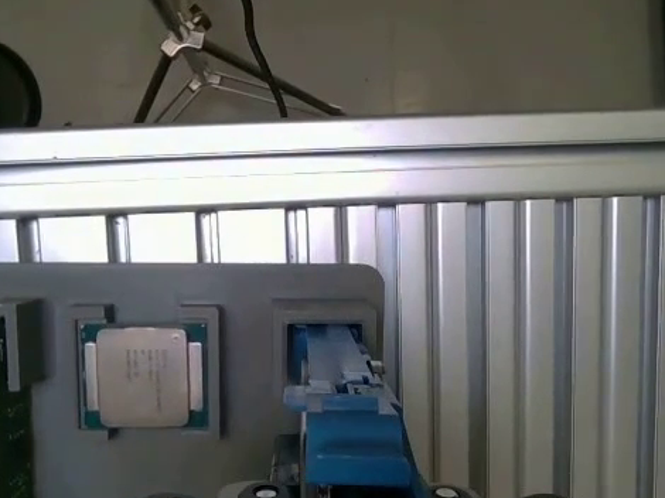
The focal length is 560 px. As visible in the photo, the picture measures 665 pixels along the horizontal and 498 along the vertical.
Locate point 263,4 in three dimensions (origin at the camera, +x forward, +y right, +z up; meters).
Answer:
(1.100, -0.133, 0.467)

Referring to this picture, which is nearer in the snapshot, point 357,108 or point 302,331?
point 302,331

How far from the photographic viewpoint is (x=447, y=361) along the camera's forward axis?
26.2 centimetres

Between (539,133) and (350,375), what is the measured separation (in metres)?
0.172

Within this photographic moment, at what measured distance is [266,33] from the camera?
43.13 inches

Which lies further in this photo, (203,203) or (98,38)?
(98,38)

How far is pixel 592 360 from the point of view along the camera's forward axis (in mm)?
269

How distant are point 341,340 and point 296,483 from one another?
8.2cm

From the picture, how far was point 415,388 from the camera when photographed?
25.9cm

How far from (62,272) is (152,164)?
6.2 centimetres

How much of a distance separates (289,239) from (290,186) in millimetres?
25

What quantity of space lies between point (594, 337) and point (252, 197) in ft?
0.569

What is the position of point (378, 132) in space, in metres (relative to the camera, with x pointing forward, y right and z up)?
(0.264, 0.021, 0.053)

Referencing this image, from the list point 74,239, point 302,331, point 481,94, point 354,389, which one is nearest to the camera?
point 354,389

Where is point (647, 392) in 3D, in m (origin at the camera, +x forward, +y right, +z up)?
(0.271, 0.150, -0.069)

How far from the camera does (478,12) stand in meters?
1.137

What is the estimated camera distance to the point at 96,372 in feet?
0.738

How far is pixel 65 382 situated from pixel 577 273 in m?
0.238

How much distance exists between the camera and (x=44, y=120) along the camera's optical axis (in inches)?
41.13

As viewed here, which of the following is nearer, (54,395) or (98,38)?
(54,395)

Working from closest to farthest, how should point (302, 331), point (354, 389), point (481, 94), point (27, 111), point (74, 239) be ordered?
1. point (354, 389)
2. point (302, 331)
3. point (74, 239)
4. point (27, 111)
5. point (481, 94)

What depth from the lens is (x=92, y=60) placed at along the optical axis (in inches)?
41.73

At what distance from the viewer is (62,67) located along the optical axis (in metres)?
1.054
